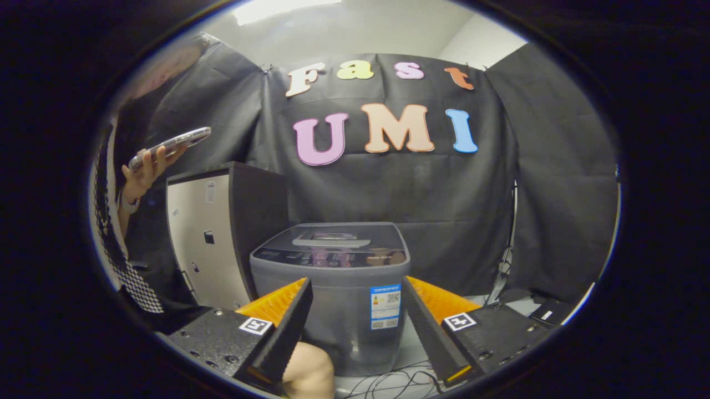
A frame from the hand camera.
From this vantage point, how far off is pixel (467,224) in centimetres? 80.6
Judge whether the washing machine at (332,288) lies more than 20 centimetres away from the camera. Reply YES or NO. YES
Measure how far pixel (497,177) and the tall cabinet at (208,243) are from each other. Measure in centimetres. 129.3
